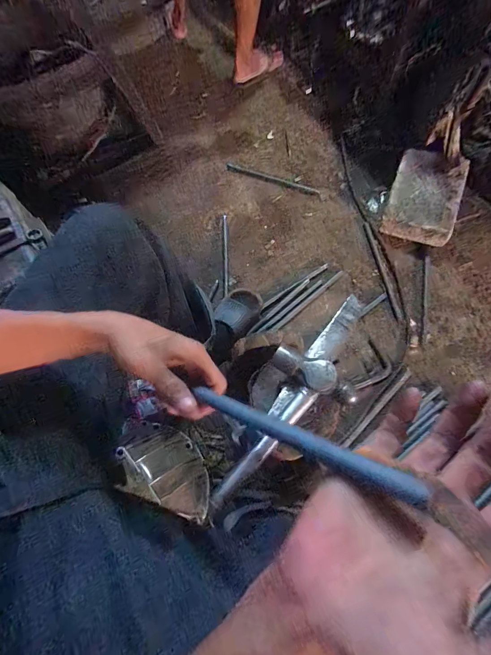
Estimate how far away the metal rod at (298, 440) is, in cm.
23.7
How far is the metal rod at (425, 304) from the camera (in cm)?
95.1
